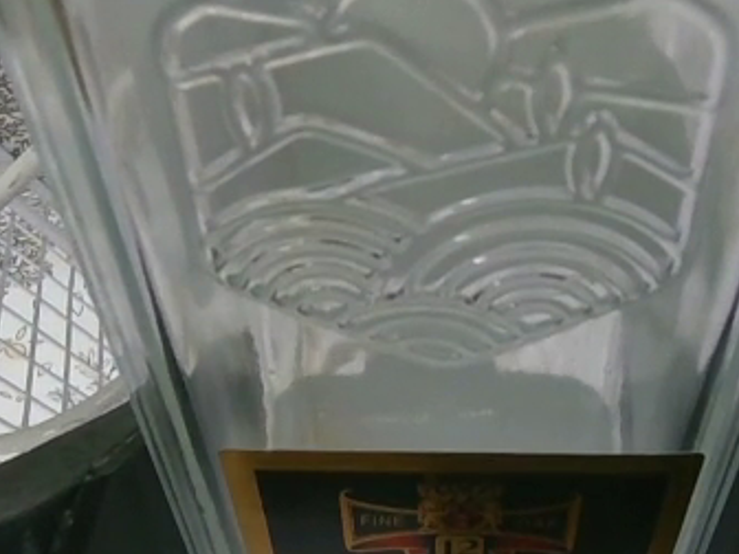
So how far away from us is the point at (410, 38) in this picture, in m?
0.059 meters.
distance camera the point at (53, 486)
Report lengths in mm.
86 millimeters.
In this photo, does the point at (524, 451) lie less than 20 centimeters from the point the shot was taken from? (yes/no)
Yes.
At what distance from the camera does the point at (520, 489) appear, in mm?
78 millimeters.
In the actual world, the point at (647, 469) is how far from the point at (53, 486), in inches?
2.2 inches.
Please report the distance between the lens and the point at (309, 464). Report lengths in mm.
79 millimeters.
